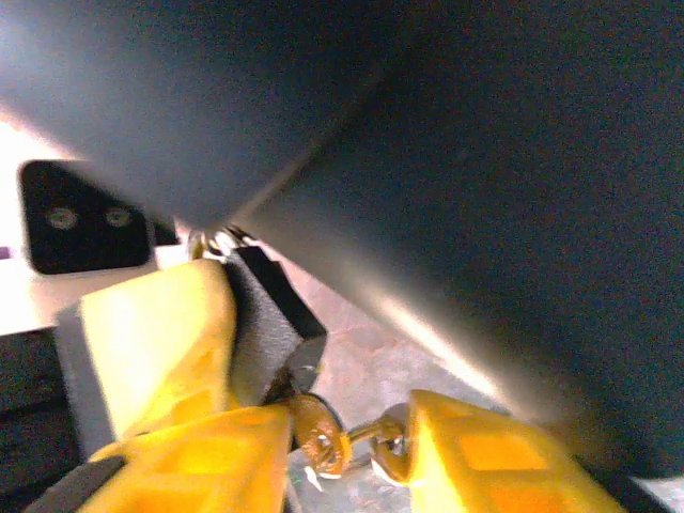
Which sits further from the lens, the point at x=62, y=398 or the point at x=135, y=460?
The point at x=62, y=398.
Work out how far the point at x=469, y=446 is from the camera's viewpoint.
7.0 cm.
How far into the scene is the point at x=139, y=412, counting from the camera?
8.4 cm.
What's the distance to the point at x=248, y=311 from the camera position?
8.6 cm.
Give me the direct distance from the point at x=40, y=248 to the point at x=135, y=460.
10.9 cm.
Estimate how far from the lens the point at x=40, y=248 is.
13.9 cm.
